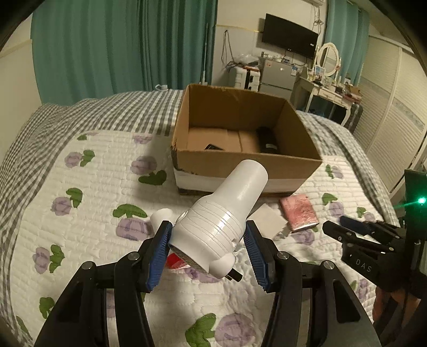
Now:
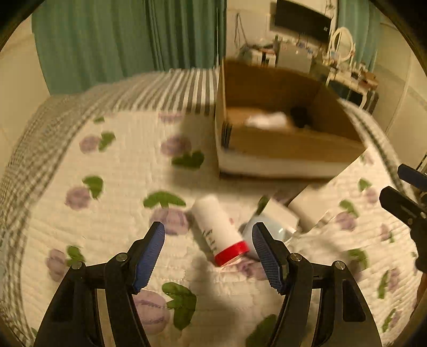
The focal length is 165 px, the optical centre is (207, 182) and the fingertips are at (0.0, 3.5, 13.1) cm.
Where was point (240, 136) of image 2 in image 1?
[186, 159]
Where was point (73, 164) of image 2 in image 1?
[59, 176]
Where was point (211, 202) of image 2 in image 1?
[166, 215]
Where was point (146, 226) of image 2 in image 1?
[114, 231]
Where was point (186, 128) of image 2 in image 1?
[154, 149]
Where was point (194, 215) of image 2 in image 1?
[152, 225]
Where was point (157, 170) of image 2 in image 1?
[126, 186]
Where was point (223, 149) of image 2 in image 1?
[176, 169]
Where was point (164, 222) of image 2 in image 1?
[128, 229]
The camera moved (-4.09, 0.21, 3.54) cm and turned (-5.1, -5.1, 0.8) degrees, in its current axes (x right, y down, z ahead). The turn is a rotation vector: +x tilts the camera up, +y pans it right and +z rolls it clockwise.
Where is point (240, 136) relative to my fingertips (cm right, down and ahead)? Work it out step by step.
In image 1: (186, 159)
Lens distortion: small
Without the rotation = (186, 159) rotated by (5.1, 5.1, -0.8) degrees = (200, 144)
Parallax in x = 200 - 240 = -40 px
Pixels from centre = 200 - 207 = -7 px
Depth = (focal length × move right - pixels from centre × move ahead) / parallax = (165 × (-4.09) - (-7) × 3.54) / (-40) = (-674.85 - (-24.78)) / (-40) = -650.07 / (-40) = 16.3 cm
Right of the camera ≈ 3.5 cm
Down from the camera ≈ -4.7 cm
Offset = (right, down, depth) - fingertips = (3.5, -4.7, 16.3) - (0.0, 3.5, 13.1) = (3.5, -8.2, 3.2) cm
Would the fingertips close on that exact spot? no
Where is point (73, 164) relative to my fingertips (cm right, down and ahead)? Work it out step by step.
In image 1: (59, 176)
Lens distortion: too large to triangulate
Estimated depth ≈ 20.9 cm
Right of the camera ≈ -22.5 cm
Down from the camera ≈ -3.1 cm
Offset = (right, down, depth) - fingertips = (-22.5, -3.1, 20.9) - (0.0, 3.5, 13.1) = (-22.5, -6.6, 7.8) cm
Would the fingertips close on that exact spot? no
